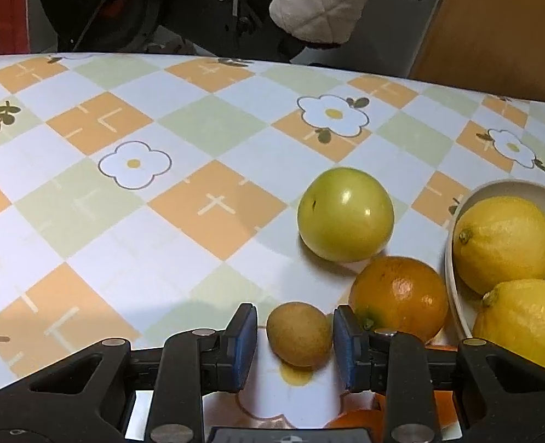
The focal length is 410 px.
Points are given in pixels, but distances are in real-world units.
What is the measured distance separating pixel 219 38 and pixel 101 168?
821mm

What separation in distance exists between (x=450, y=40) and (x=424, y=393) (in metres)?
0.569

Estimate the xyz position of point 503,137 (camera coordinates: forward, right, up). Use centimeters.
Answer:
(33.8, 21.8, 7.9)

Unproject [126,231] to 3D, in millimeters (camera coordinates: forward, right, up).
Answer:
(197, -73, -5)

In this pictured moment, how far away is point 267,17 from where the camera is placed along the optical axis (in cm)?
84.6

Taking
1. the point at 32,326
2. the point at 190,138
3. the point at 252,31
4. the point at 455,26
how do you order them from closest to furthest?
the point at 32,326
the point at 190,138
the point at 455,26
the point at 252,31

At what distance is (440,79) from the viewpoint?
0.551m

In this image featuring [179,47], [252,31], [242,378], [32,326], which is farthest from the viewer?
[179,47]

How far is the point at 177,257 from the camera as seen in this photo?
0.193 meters

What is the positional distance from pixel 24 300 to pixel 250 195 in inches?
5.24

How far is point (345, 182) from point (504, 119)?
288 mm

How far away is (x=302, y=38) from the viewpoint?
2.197ft

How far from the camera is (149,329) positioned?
166mm

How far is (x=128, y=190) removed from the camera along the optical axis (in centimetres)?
21.5

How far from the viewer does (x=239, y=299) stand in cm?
18.5

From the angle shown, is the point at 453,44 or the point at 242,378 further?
the point at 453,44

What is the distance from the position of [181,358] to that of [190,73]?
26.8 cm

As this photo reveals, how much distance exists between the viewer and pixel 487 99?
39.4 centimetres

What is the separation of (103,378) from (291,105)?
10.20 inches

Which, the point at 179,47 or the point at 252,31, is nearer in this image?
the point at 252,31

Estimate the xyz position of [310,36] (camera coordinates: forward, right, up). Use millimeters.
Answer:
(666, 65, 324)

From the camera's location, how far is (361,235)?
0.183 meters
